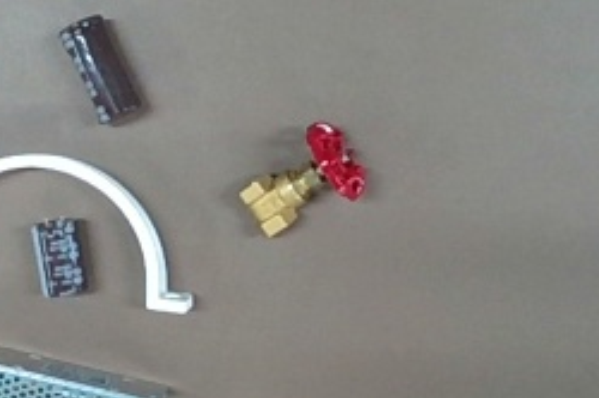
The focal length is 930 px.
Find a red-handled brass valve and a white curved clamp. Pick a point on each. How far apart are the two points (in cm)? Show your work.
Red-handled brass valve: at (274, 195), depth ≈ 57.1 cm
White curved clamp: at (161, 300), depth ≈ 58.8 cm
Difference in the image plane ≈ 9.5 cm
Depth difference = 58.8 - 57.1 = 1.7 cm
Total distance = √(difference in the image plane² + depth difference²) = √(9.5² + 1.7²) = 9.7 cm
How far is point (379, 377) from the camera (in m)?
0.613
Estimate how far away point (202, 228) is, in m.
0.602
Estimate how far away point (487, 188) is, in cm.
58.8
